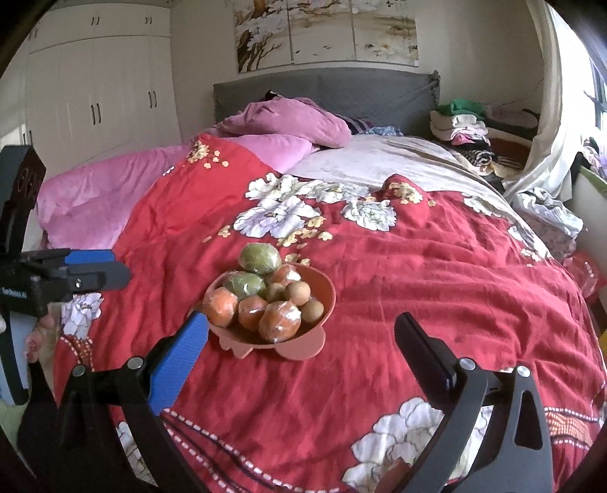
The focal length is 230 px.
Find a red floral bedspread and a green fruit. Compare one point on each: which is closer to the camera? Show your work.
Red floral bedspread: at (260, 421), depth ≈ 15.2 cm
Green fruit: at (260, 259), depth ≈ 27.6 cm
Depths: 15.2 < 27.6
Closer: red floral bedspread
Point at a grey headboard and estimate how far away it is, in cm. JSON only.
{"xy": [382, 96], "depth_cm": 155.3}
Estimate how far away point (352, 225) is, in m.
0.374
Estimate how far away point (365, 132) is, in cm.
153.3
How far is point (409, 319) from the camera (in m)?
0.095
